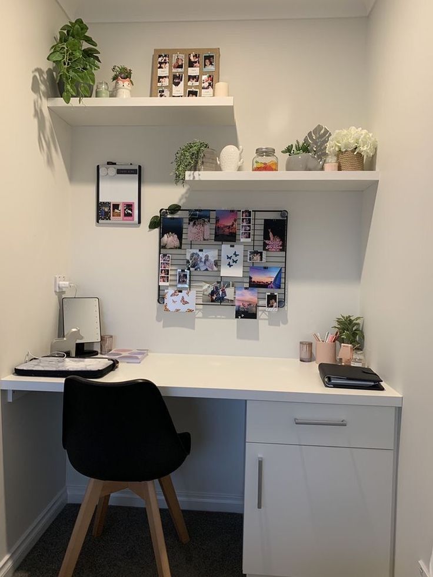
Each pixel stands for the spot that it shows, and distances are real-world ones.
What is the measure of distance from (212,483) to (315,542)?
76 centimetres

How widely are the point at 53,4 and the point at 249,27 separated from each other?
0.96m

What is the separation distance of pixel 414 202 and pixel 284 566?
1480mm

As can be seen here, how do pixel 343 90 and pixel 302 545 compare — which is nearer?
pixel 302 545

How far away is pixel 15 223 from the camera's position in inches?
71.2

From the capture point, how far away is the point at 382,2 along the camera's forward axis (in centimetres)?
195

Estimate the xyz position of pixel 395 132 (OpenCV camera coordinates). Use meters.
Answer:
(0.72, -0.63, 1.76)

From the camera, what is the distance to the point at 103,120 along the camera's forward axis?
7.30ft

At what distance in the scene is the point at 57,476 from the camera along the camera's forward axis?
2277 millimetres

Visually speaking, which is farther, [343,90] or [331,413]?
[343,90]

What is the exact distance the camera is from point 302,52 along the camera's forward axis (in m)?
2.22

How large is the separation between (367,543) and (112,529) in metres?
1.20

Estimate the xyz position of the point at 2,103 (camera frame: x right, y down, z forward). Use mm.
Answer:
(-832, -721, 1688)

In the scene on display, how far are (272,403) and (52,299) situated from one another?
1.21 m

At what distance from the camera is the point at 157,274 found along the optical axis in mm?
2314

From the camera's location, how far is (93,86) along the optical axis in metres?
2.29

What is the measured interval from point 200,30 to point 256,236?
3.64ft

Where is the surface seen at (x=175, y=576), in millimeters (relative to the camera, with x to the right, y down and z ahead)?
(-170, 1198, 1807)

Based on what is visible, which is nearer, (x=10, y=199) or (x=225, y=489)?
(x=10, y=199)

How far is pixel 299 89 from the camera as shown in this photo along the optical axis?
87.9 inches

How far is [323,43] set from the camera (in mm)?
2211
